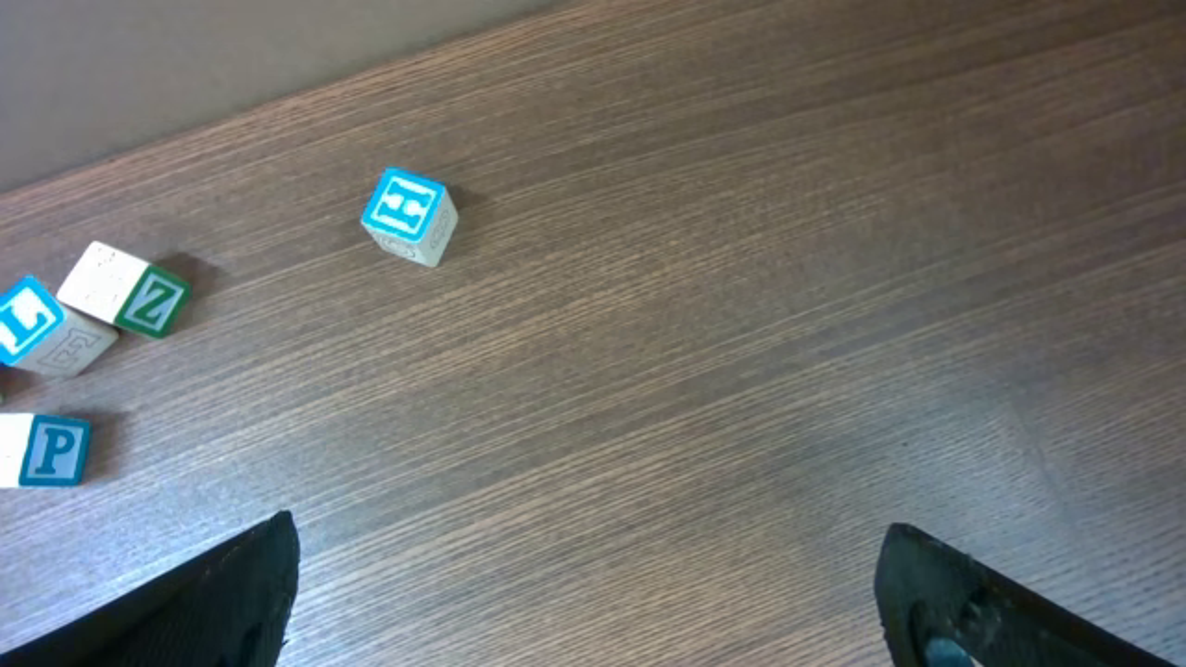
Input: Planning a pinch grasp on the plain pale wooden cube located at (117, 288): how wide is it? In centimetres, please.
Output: 3.0 cm
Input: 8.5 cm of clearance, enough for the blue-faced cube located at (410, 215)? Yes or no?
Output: Yes
